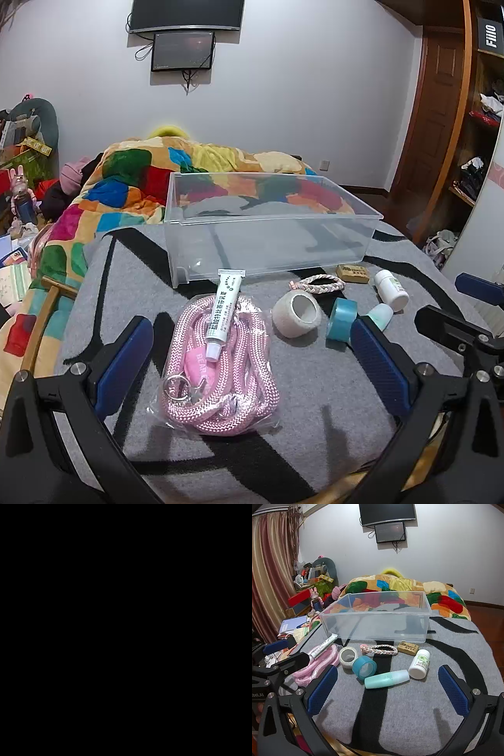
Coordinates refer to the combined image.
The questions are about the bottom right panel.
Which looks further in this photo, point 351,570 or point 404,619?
point 351,570

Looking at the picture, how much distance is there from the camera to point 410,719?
0.402ft

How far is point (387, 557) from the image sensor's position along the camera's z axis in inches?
58.16

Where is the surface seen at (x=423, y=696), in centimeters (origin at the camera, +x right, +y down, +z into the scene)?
(6.5, 9.9, 14.8)

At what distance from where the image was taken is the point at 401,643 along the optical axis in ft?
0.787

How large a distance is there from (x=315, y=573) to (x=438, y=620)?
1.924 metres

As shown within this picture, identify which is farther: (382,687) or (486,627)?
(486,627)

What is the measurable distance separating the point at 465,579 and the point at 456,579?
16.2 cm

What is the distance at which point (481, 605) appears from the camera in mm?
1443

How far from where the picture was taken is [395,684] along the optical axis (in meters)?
0.175

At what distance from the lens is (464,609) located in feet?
1.740

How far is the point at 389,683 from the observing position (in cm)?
17.0

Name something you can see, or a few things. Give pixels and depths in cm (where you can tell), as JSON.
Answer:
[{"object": "white tape roll", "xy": [348, 657], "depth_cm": 21.8}, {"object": "braided bracelet", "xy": [379, 649]}, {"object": "teal bottle", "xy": [386, 679], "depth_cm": 17.2}, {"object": "white pill bottle", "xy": [418, 664], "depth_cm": 16.8}, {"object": "bagged pink rope", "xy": [316, 664]}, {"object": "clear plastic bin", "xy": [377, 628]}]

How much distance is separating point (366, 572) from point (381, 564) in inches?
10.45

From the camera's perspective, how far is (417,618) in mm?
220

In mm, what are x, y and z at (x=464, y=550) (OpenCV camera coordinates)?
(1184, -1139, 1070)

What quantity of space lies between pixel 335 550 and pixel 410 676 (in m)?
2.036

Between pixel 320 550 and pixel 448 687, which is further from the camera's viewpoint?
pixel 320 550
